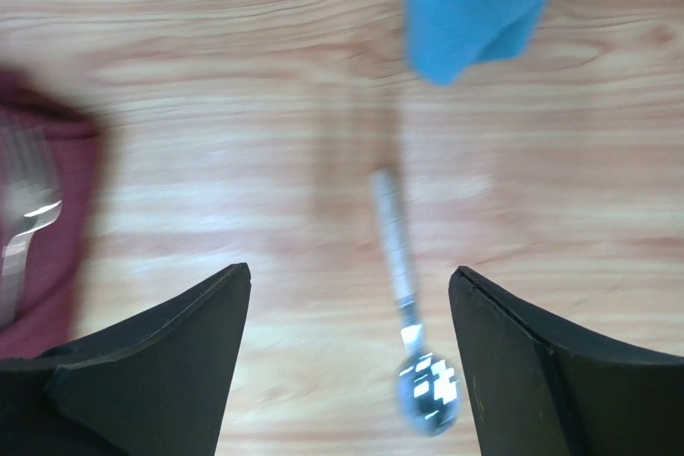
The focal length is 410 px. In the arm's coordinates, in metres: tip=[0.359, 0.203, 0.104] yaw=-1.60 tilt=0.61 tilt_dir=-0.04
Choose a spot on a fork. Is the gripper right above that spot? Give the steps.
Fork: pixel (28, 198)
Going straight down, the gripper lands at: (347, 216)
Gap right in the image ≈ -0.167 m
Gap up in the image ≈ 0.016 m
Image right, in the arm's axes = (cos(yaw), sin(yaw)) = (cos(-1.60), sin(-1.60)) = (-0.029, -1.000)
Image up, in the arm's axes = (-sin(yaw), cos(yaw)) = (1.000, -0.029)
Move = gap right * image right + gap up * image up = -0.167 * (-0.029, -1.000) + 0.016 * (1.000, -0.029) = (0.021, 0.167) m
Target = tip + move = (0.359, 0.203) + (0.021, 0.167) = (0.380, 0.370) m
Length of the move = sqrt(0.021^2 + 0.167^2) = 0.168 m
Lined up (within 0.02 m)? 0.168 >= 0.02, so no
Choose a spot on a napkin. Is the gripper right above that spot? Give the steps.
Napkin: pixel (464, 32)
Going straight down, the gripper lands at: (347, 216)
Gap right in the image ≈ 0.054 m
Gap up in the image ≈ 0.091 m
Image right, in the arm's axes = (cos(yaw), sin(yaw)) = (cos(-1.60), sin(-1.60)) = (-0.029, -1.000)
Image up, in the arm's axes = (-sin(yaw), cos(yaw)) = (1.000, -0.029)
Move = gap right * image right + gap up * image up = 0.054 * (-0.029, -1.000) + 0.091 * (1.000, -0.029) = (0.089, -0.057) m
Target = tip + move = (0.359, 0.203) + (0.089, -0.057) = (0.448, 0.146) m
Length of the move = sqrt(0.089^2 + (-0.057)^2) = 0.106 m
Lined up (within 0.02 m)? 0.106 >= 0.02, so no
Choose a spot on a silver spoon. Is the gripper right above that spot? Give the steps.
Silver spoon: pixel (427, 377)
Going straight down, the gripper lands at: (347, 216)
Gap right in the image ≈ 0.050 m
Gap up in the image ≈ -0.111 m
Image right, in the arm's axes = (cos(yaw), sin(yaw)) = (cos(-1.60), sin(-1.60)) = (-0.029, -1.000)
Image up, in the arm's axes = (-sin(yaw), cos(yaw)) = (1.000, -0.029)
Move = gap right * image right + gap up * image up = 0.050 * (-0.029, -1.000) + (-0.111) * (1.000, -0.029) = (-0.112, -0.047) m
Target = tip + move = (0.359, 0.203) + (-0.112, -0.047) = (0.247, 0.156) m
Length of the move = sqrt((-0.112)^2 + (-0.047)^2) = 0.121 m
Lined up (within 0.02 m)? 0.121 >= 0.02, so no
